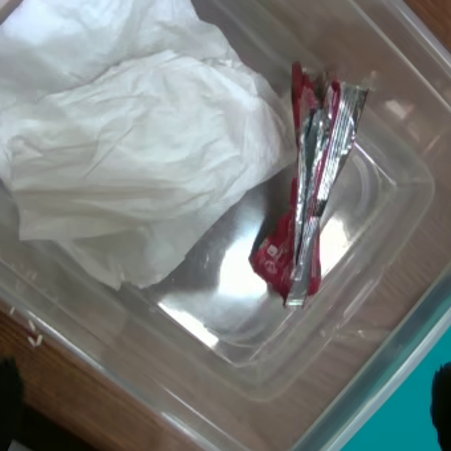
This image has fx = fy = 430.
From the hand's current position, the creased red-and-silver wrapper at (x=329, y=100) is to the right.
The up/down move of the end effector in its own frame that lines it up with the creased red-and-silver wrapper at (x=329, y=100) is 0.04 m up.
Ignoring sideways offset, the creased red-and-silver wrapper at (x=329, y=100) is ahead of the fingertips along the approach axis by 0.13 m.
